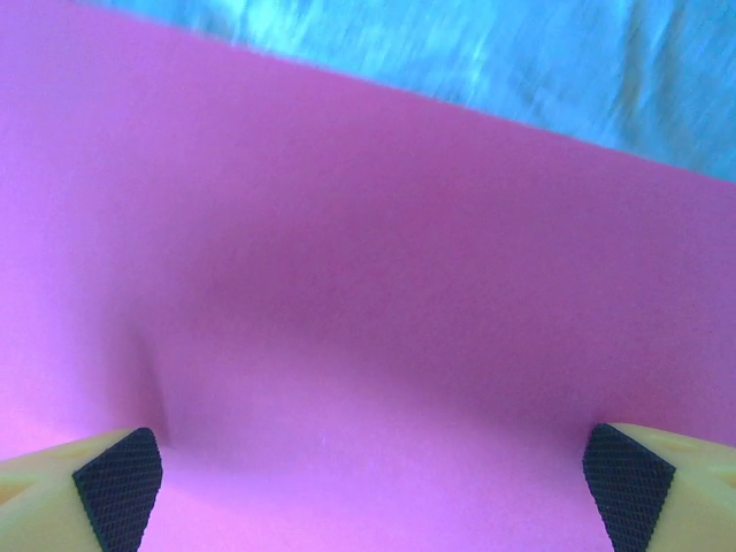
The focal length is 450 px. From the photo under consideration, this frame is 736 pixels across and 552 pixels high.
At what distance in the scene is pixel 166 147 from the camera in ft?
0.267

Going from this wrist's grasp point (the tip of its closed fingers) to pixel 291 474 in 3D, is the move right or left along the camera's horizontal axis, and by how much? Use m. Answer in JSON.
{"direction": "left", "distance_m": 0.019}

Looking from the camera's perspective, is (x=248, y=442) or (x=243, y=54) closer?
(x=243, y=54)

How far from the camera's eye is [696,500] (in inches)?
2.53

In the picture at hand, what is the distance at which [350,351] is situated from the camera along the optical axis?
91mm

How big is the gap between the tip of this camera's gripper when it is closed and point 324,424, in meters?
0.012

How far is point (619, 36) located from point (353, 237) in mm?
55

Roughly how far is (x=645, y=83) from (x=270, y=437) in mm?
98

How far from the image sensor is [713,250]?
3.18 inches

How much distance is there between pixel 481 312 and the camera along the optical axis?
0.087m

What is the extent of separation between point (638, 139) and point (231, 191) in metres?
0.072

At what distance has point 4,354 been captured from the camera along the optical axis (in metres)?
0.096

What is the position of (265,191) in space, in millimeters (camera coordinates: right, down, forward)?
(-19, -16, 83)

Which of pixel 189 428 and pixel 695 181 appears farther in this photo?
pixel 189 428

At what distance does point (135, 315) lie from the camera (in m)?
0.091

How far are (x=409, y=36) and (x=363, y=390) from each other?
0.067 m

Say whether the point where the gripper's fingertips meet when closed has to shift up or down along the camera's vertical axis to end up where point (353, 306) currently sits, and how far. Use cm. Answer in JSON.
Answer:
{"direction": "up", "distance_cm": 3.0}

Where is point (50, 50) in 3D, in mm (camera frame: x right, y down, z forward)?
(-56, -40, 78)

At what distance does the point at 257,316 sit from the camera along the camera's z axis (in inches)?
3.53

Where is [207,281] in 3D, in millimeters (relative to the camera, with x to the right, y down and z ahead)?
(-32, 1, 88)

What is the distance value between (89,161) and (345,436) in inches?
2.92

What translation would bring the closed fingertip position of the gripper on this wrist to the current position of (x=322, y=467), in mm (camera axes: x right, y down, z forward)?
(-11, 7, 6)

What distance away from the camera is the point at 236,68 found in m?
0.077

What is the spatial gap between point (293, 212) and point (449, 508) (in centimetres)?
7.3
